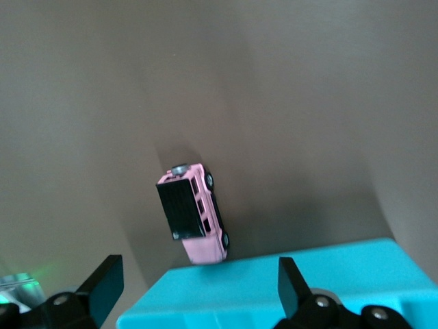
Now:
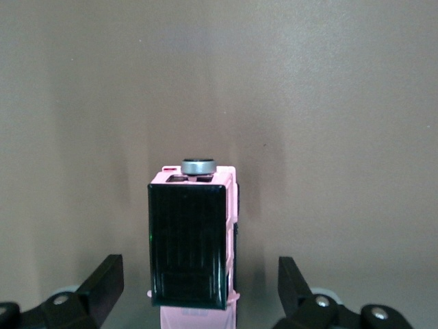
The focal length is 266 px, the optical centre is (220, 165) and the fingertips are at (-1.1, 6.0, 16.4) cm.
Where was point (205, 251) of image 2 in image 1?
[187, 210]
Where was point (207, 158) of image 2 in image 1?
[184, 163]
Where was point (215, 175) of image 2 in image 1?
[186, 172]
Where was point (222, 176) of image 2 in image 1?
[190, 172]
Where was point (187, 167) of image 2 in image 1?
[174, 171]
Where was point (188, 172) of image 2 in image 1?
[175, 173]
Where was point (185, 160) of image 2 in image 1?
[172, 167]
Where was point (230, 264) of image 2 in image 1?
[208, 214]
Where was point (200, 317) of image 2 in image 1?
[202, 243]
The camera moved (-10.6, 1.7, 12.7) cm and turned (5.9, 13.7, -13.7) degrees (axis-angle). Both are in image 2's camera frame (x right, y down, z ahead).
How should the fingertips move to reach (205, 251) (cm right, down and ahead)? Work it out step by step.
Match in image 1: (187, 210)
Lens distortion: small
With the camera's turn undone = (187, 210) rotated by (-5.9, -13.7, 13.7) degrees = (104, 225)
Disparity in x = 104 − 205 = -101 px
Pixels from centre = 104 − 220 = -116 px
Depth = (focal length × move right − pixels from centre × move ahead) ÷ disparity = (266 × (-10.6) − (-116) × 12.7) ÷ (-101) = (-2819.6 − (-1473.2)) ÷ (-101) = -1346.4 ÷ (-101) = 13.3 cm
Right of the camera = (x − centre x) × depth ÷ focal length = (205 − 220) × 13.3 ÷ 266 = -0.8 cm
Down from the camera = (y − centre y) × depth ÷ focal length = (251 − 165) × 13.3 ÷ 266 = 4.3 cm
From the fingertips = (right, down, depth) − fingertips = (-0.8, 4.3, 13.3) − (-1.1, 6.0, 16.4) = (0.3, -1.7, -3.1) cm
Would the fingertips close on that exact spot? no
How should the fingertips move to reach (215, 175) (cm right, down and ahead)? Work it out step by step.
Match in image 1: (186, 172)
Lens distortion: small
With the camera's turn undone = (186, 172) rotated by (-5.9, -13.7, 13.7) degrees = (114, 184)
Disparity in x = 114 − 215 = -101 px
Pixels from centre = 114 − 220 = -106 px
Depth = (focal length × move right − pixels from centre × move ahead) ÷ disparity = (266 × (-10.6) − (-106) × 12.7) ÷ (-101) = (-2819.6 − (-1346.2)) ÷ (-101) = -1473.4 ÷ (-101) = 14.6 cm
Right of the camera = (x − centre x) × depth ÷ focal length = (215 − 220) × 14.6 ÷ 266 = -0.3 cm
Down from the camera = (y − centre y) × depth ÷ focal length = (175 − 165) × 14.6 ÷ 266 = 0.5 cm
From the fingertips = (right, down, depth) − fingertips = (-0.3, 0.5, 14.6) − (-1.1, 6.0, 16.4) = (0.8, -5.5, -1.8) cm
Would the fingertips close on that exact spot? no
